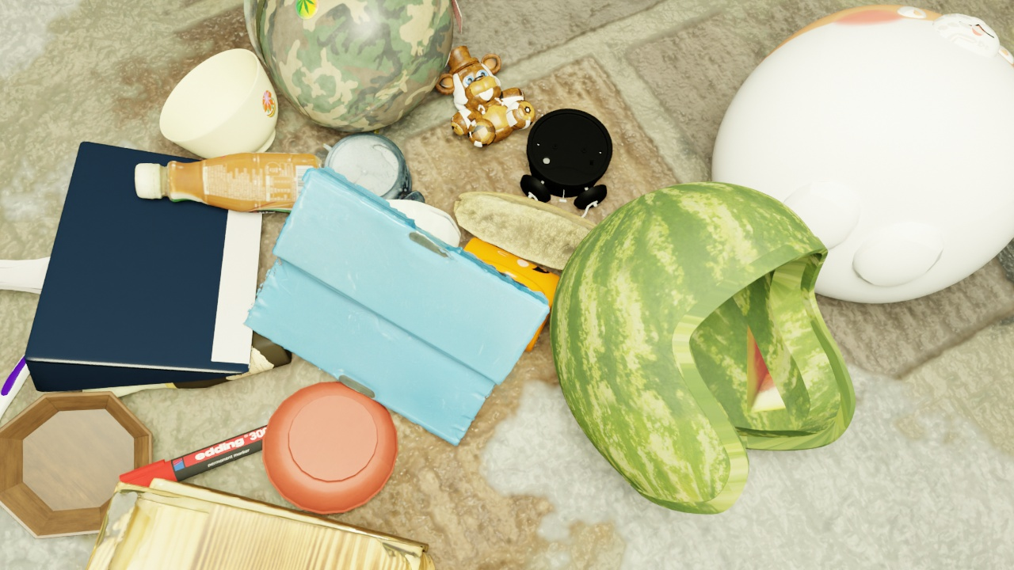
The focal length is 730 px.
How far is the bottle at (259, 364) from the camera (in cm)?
67.7
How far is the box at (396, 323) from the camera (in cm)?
63.5
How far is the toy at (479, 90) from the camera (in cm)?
77.3
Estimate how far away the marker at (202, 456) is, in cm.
65.3
